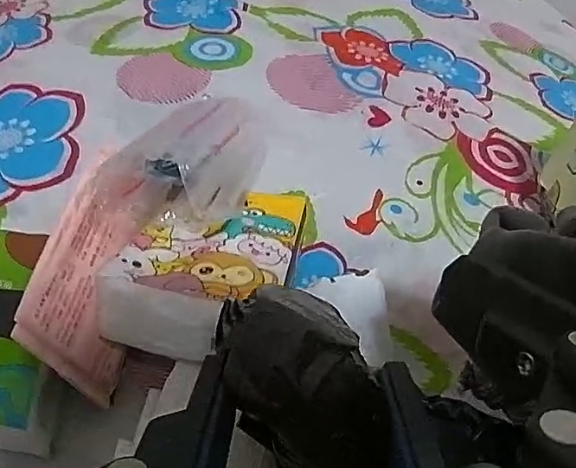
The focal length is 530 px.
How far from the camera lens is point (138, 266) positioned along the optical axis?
0.492ft

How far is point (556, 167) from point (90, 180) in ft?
0.665

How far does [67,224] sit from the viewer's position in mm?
163

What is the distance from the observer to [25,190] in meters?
0.213

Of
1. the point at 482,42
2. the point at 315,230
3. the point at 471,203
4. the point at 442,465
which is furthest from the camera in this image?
the point at 482,42

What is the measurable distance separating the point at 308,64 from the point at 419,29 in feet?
0.402

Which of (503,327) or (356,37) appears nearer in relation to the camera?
(503,327)

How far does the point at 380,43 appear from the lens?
1.150 feet

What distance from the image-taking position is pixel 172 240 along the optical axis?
0.161 m

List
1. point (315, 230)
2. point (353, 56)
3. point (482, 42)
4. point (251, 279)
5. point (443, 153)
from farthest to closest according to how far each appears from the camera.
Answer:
point (482, 42), point (353, 56), point (443, 153), point (315, 230), point (251, 279)

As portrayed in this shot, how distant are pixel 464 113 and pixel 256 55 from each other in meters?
0.130

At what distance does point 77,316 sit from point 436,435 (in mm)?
109

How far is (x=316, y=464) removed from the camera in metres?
0.096

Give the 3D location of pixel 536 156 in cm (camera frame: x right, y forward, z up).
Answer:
(14.4, 28.3, 4.5)

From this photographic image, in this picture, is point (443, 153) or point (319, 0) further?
point (319, 0)

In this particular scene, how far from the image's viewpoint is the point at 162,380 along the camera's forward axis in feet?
0.538

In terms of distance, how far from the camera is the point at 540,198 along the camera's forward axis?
0.257 meters

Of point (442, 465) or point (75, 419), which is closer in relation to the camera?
point (442, 465)

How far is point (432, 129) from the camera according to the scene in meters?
0.284

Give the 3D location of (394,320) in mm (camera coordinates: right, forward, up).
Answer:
(39, 193, -32)

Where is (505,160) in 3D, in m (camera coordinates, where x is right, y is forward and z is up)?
(0.120, 0.276, 0.041)

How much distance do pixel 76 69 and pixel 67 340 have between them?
19.5cm
